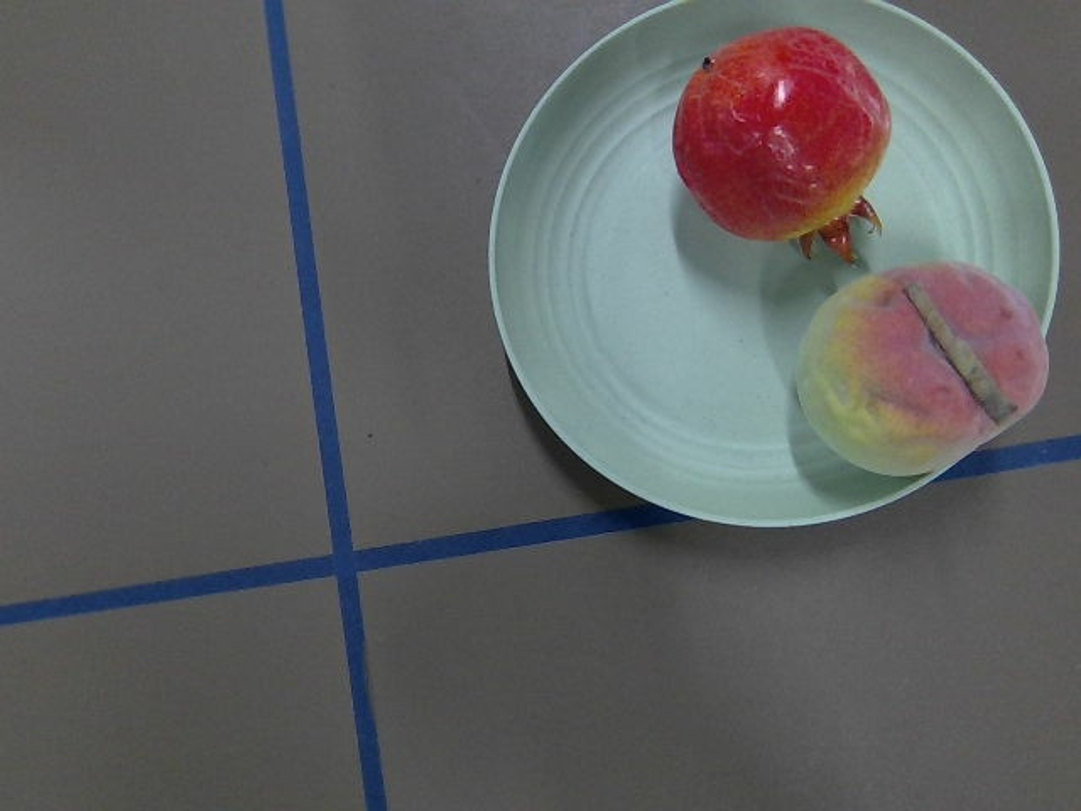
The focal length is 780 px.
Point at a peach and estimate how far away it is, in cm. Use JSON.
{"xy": [924, 355], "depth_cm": 26.8}
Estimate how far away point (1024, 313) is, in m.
0.27
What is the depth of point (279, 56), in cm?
39.0
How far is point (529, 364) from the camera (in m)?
0.34
